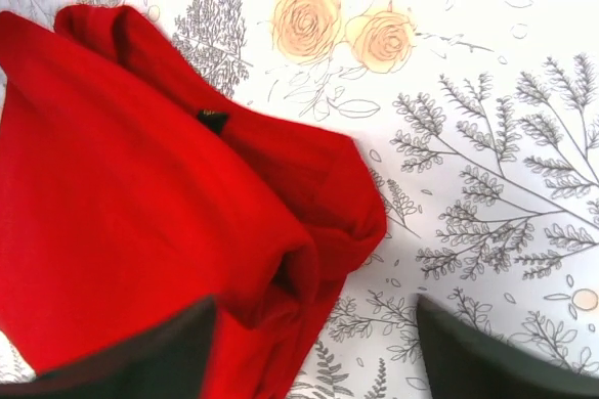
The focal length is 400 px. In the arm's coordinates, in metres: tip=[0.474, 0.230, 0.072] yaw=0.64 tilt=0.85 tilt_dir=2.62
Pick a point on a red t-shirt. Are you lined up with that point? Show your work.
Red t-shirt: at (178, 227)
Spot straight below the gripper: (361, 277)
Error right in the image ≈ -0.063 m
Error up in the image ≈ 0.026 m
Image right, in the arm's axes = (cos(yaw), sin(yaw)) = (cos(0.64), sin(0.64)) = (0.802, 0.597)
Image up, in the arm's axes = (-sin(yaw), cos(yaw)) = (-0.597, 0.802)
Move = error right · image right + error up · image up = -0.063 · (0.802, 0.597) + 0.026 · (-0.597, 0.802) = (-0.066, -0.017) m
Target = tip + move = (0.474, 0.230) + (-0.066, -0.017) = (0.408, 0.213) m
Length of the move = √((-0.066)² + (-0.017)²) = 0.068 m
Lined up (within 0.02 m)? 0.068 ≥ 0.02, so no
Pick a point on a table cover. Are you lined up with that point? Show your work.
Table cover: at (493, 113)
Spot straight below the gripper: (361, 277)
Error right in the image ≈ 0.056 m
Error up in the image ≈ 0.074 m
Image right, in the arm's axes = (cos(yaw), sin(yaw)) = (cos(0.64), sin(0.64)) = (0.802, 0.597)
Image up, in the arm's axes = (-sin(yaw), cos(yaw)) = (-0.597, 0.802)
Move = error right · image right + error up · image up = 0.056 · (0.802, 0.597) + 0.074 · (-0.597, 0.802) = (0.001, 0.093) m
Target = tip + move = (0.474, 0.230) + (0.001, 0.093) = (0.475, 0.323) m
Length of the move = √(0.001² + 0.093²) = 0.093 m
Lined up (within 0.02 m)? 0.093 ≥ 0.02, so no
